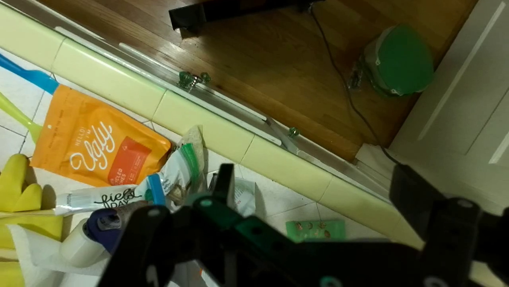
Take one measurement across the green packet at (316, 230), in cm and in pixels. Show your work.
Real size ≈ 10.3 cm
Endpoints: (286, 232), (345, 229)
Size in the image = sqrt((345 - 286)^2 + (232 - 229)^2) = 59 px
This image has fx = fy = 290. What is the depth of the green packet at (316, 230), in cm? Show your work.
Distance from the camera = focal length * real size / size in the image = 290 * 10.3 / 59 = 50.6 cm
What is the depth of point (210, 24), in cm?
132.3
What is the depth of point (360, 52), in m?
1.382
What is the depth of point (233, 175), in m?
0.147
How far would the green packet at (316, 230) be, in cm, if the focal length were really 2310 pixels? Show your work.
Distance from the camera = focal length * real size / size in the image = 2310 * 10.3 / 59 = 403.3 cm
